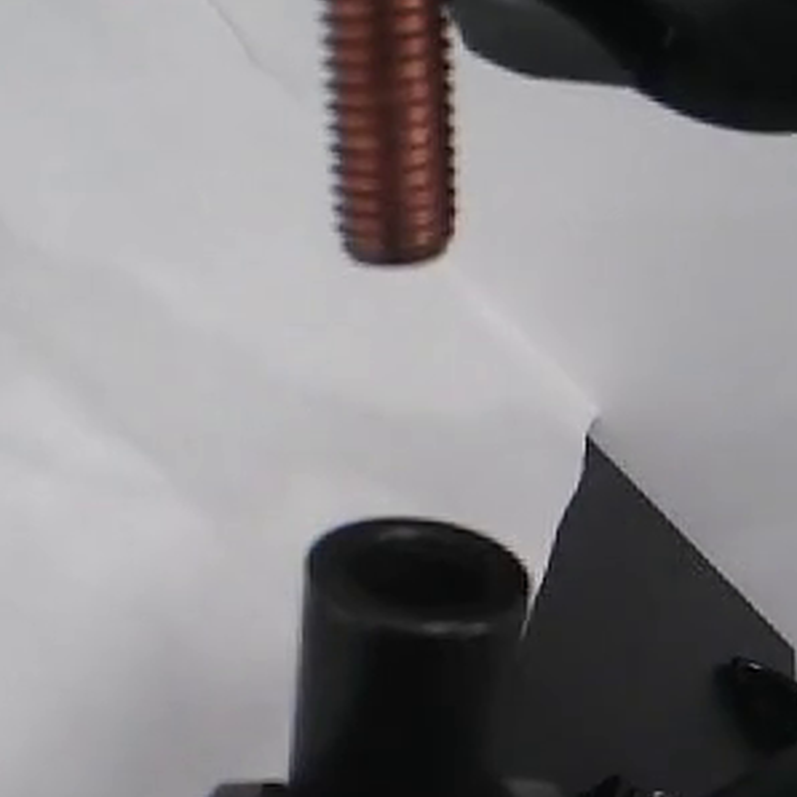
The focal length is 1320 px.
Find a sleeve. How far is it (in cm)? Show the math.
Pixel: (399, 739)
Edges: (295, 733), (495, 751)
Apparent span = √((495 − 295)² + (751 − 733)²) = 201 px
True span ≈ 1.6 cm
Distance from the camera = focal length × true span / apparent span = 1320 × 1.6 / 201 = 10.5 cm
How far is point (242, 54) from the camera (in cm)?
68.3
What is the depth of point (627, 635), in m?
0.565
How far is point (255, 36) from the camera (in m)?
0.673
